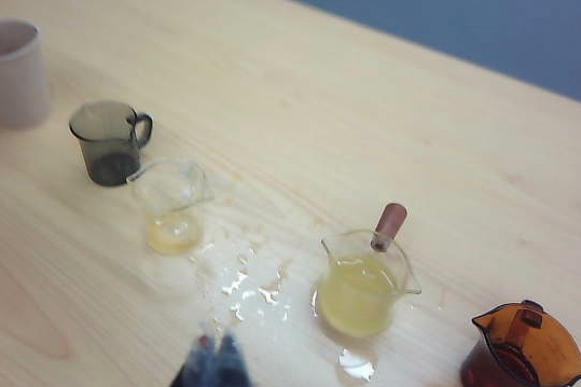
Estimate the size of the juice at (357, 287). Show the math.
Actual size ≈ 6.3 cm
Edge pixels: (357, 254), (357, 336)
Size in pixels = 336 − 254 = 82 px
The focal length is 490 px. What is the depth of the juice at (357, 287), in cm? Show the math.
Distance from the camera = focal length × actual size ÷ size in pixels = 490 × 6.3 ÷ 82 = 37.6 cm
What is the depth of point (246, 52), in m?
0.661
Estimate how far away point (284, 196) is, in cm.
47.6
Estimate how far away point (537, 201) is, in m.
0.492
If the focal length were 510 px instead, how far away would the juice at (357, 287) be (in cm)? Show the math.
Distance from the camera = focal length × actual size ÷ size in pixels = 510 × 6.3 ÷ 82 = 39.2 cm
